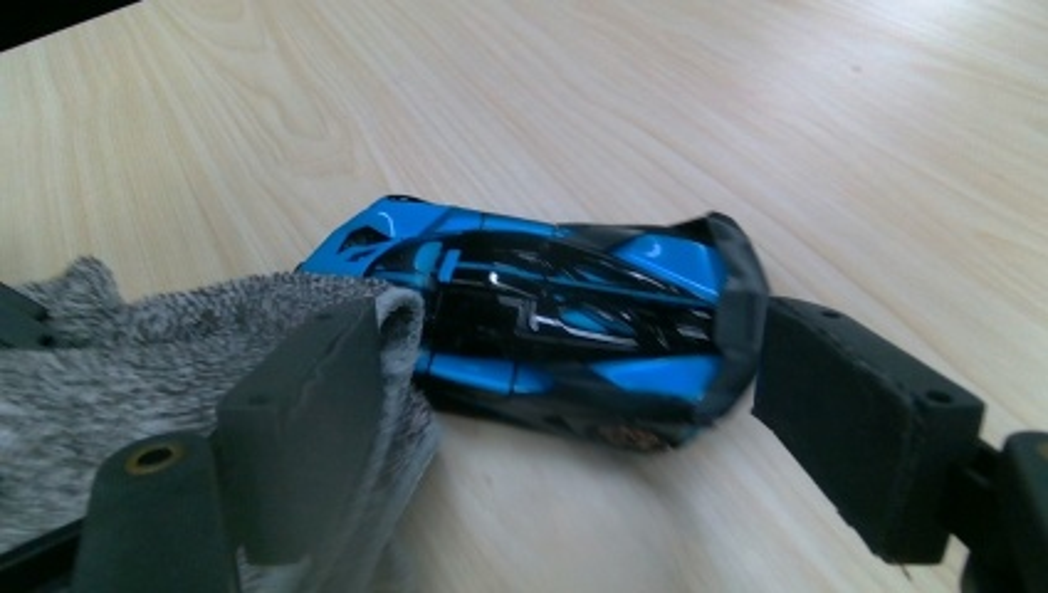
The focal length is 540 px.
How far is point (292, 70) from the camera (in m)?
0.281
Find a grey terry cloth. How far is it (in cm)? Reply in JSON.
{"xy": [139, 371], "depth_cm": 13.1}
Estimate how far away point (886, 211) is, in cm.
19.7
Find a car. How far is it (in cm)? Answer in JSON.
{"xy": [594, 322], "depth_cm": 14.9}
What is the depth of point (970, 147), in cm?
21.0
